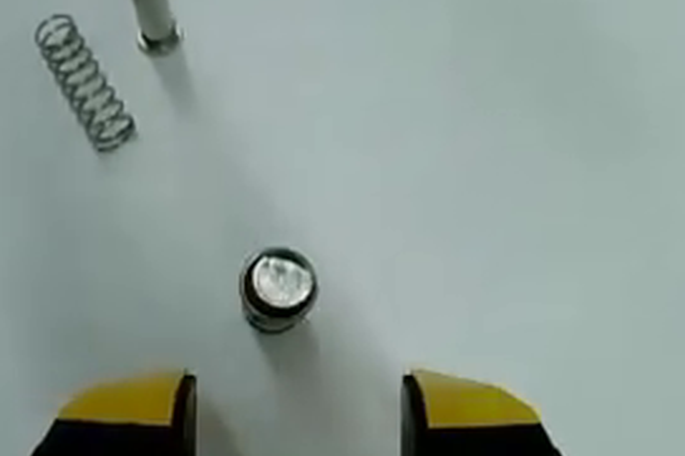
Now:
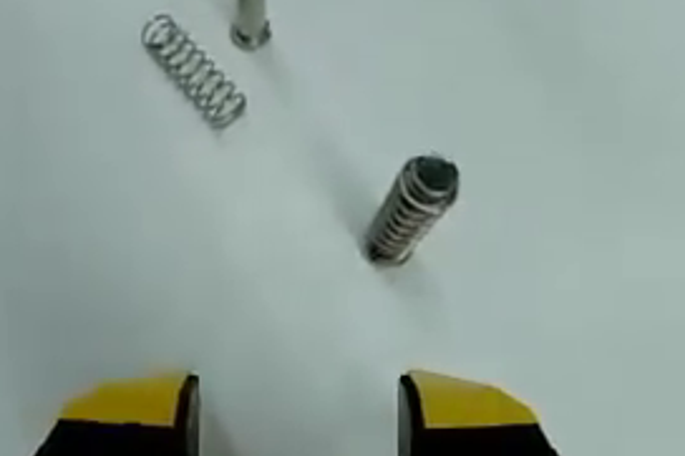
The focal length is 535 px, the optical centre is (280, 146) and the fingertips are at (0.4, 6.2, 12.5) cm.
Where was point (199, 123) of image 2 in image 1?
[86, 141]
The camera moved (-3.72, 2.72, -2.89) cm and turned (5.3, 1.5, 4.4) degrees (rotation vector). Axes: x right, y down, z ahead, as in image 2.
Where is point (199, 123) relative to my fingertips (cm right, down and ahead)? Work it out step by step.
Same point in image 1: (86, 141)
Lens distortion: small
Without the rotation = (86, 141) rotated by (-5.3, -1.5, -4.4) degrees = (71, 206)
Shift in x = 71 − 199 = -128 px
Pixels from centre = 71 − 280 = -209 px
Depth = (focal length × move right − pixels from centre × move ahead) / shift = (535 × (-3.72) − (-209) × (-2.89)) / (-128) = (-1990.2 − 604.01) / (-128) = -2594.21 / (-128) = 20.3 cm
Right of the camera = (x − centre x) × depth / focal length = (199 − 280) × 20.3 / 535 = -3.1 cm
Down from the camera = (y − centre y) × depth / focal length = (123 − 146) × 20.3 / 535 = -0.9 cm
Offset = (right, down, depth) − fingertips = (-3.1, -0.9, 20.3) − (0.4, 6.2, 12.5) = (-3.5, -7.1, 7.8) cm
Would closing now pinch that exact spot? no
